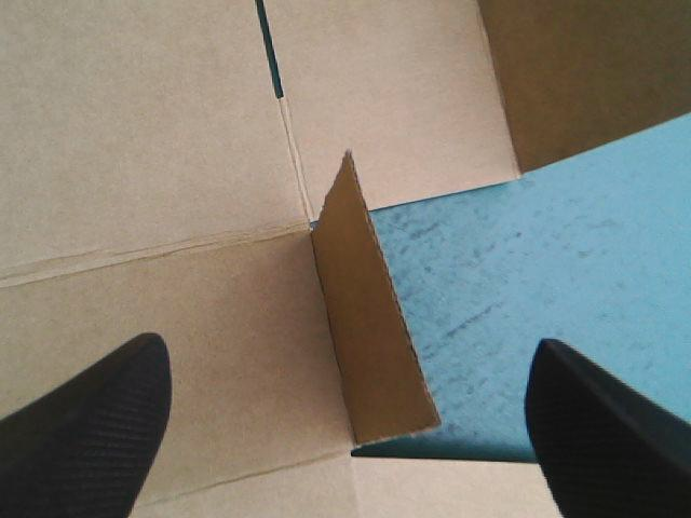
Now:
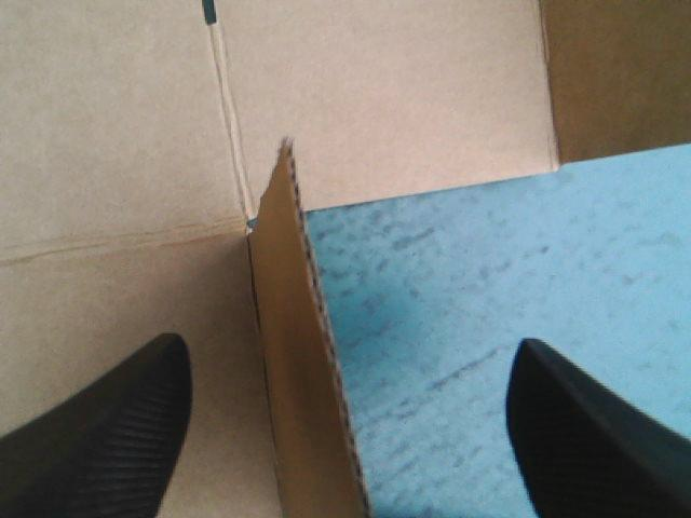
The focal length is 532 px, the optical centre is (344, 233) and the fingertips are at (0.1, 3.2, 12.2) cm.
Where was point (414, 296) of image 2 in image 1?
[428, 271]
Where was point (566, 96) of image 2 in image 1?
[519, 128]
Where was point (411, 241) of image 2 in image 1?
[423, 232]
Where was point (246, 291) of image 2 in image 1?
[312, 271]
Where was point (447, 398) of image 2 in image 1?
[458, 343]
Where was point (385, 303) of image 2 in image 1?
[408, 277]
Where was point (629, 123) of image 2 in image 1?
[558, 140]
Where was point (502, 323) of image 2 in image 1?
[493, 288]
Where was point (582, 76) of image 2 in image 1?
[526, 114]
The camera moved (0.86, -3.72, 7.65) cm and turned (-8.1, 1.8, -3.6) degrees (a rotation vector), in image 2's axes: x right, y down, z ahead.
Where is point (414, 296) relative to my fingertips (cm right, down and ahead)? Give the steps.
Match in image 1: (428, 271)
Lens distortion: small
Without the rotation = (428, 271) rotated by (8.1, -1.8, 3.6) degrees = (411, 200)
Disparity in y = 200 - 296 = -96 px
Pixels from centre = 200 - 233 = -33 px
Depth = (focal length * move down - pixels from centre * move ahead) / disparity = (532 * (-3.72) - (-33) * 7.65) / (-96) = (-1979.04 - (-252.45)) / (-96) = -1726.59 / (-96) = 18.0 cm
Right of the camera = (x - centre x) * depth / focal length = (414 - 344) * 18.0 / 532 = 2.4 cm
Down from the camera = (y - centre y) * depth / focal length = (296 - 233) * 18.0 / 532 = 2.1 cm
Offset = (right, down, depth) - fingertips = (2.4, 2.1, 18.0) - (0.1, 3.2, 12.2) = (2.3, -1.1, 5.8) cm
Is that point where the fingertips would close? no
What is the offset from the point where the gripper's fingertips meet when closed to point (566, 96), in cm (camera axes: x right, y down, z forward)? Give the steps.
Match in image 1: (519, 128)
Lens distortion: small
Without the rotation = (519, 128) rotated by (8.1, -1.8, 3.6) degrees = (516, 60)
Disparity in x = 516 - 566 = -50 px
Pixels from centre = 516 - 344 = 172 px
Depth = (focal length * move right - pixels from centre * move ahead) / disparity = (532 * 0.86 - 172 * 7.65) / (-50) = (457.52 - 1315.8) / (-50) = -858.28 / (-50) = 17.2 cm
Right of the camera = (x - centre x) * depth / focal length = (566 - 344) * 17.2 / 532 = 7.2 cm
Down from the camera = (y - centre y) * depth / focal length = (96 - 233) * 17.2 / 532 = -4.4 cm
Offset = (right, down, depth) - fingertips = (7.2, -4.4, 17.2) - (0.1, 3.2, 12.2) = (7.1, -7.6, 5.0) cm
Is that point where the fingertips would close? no
